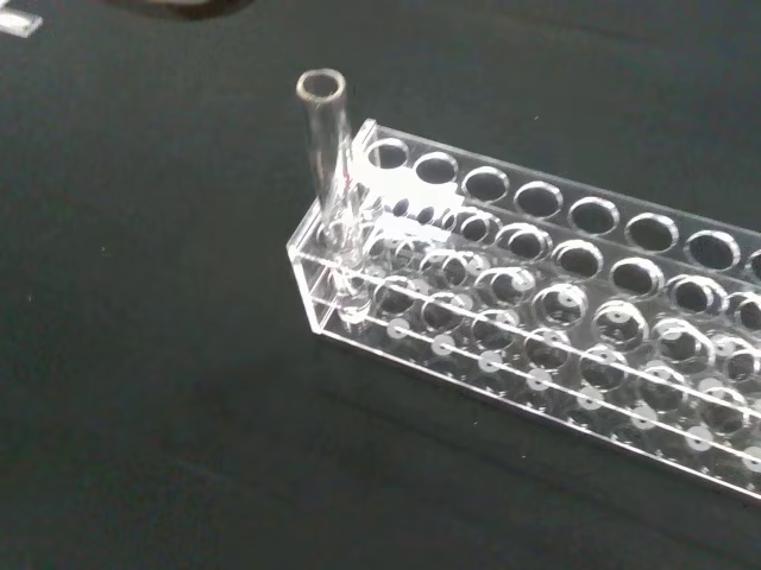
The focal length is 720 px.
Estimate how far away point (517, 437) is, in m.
0.329
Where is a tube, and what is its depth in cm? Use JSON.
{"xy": [321, 88], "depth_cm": 25.0}
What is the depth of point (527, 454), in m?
0.325
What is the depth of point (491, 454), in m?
0.326
